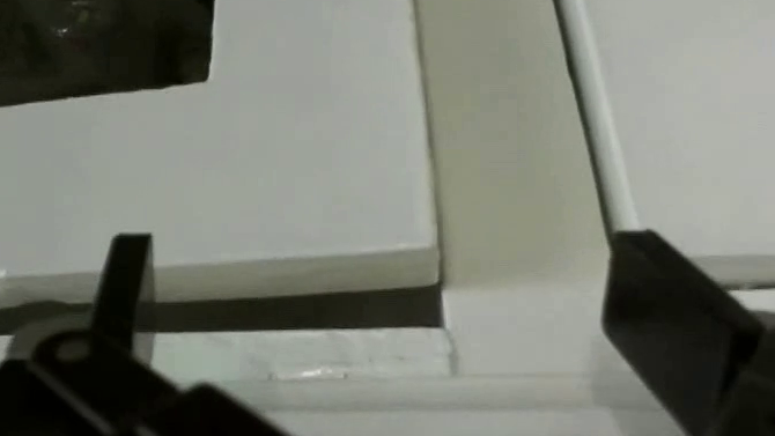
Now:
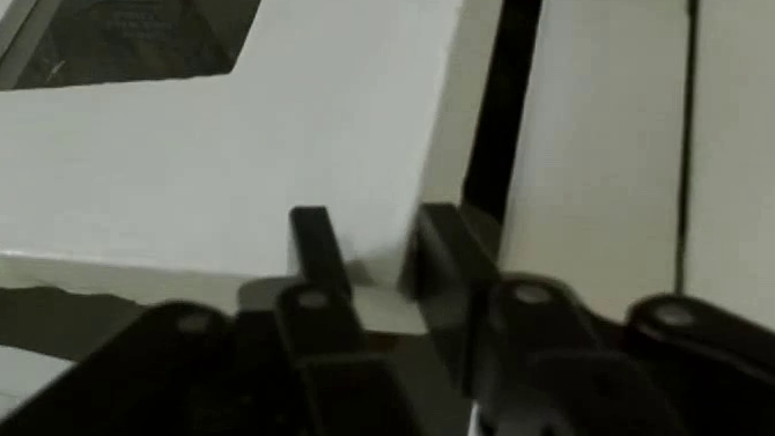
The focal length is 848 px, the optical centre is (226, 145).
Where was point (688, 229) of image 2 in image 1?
[586, 93]
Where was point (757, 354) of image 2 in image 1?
on the gripper
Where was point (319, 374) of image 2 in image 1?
on the gripper
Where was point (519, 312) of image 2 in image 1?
on the gripper
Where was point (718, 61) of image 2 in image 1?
out of view
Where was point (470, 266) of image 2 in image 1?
on the gripper
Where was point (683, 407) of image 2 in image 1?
on the gripper
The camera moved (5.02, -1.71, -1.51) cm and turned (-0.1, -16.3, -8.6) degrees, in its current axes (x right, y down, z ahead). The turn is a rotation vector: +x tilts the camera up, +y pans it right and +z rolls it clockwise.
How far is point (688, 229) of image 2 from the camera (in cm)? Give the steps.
Same point in image 1: (586, 93)
Lens distortion: small
Corrected for the turn = (586, 93) rotated by (0.1, 16.3, 8.6) degrees = (924, 167)
Disparity in x = 924 - 688 = 236 px
Pixels from centre = 924 - 226 = 698 px
Depth = (focal length × move right - pixels from centre × move ahead) / disparity = (848 × 5.02 - 698 × (-1.51)) / 236 = (4256.96 - (-1053.98)) / 236 = 5310.94 / 236 = 22.5 cm
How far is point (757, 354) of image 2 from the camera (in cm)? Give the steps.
Same point in image 1: it moves with the camera, so can't triangulate
Depth ≈ 11.1 cm
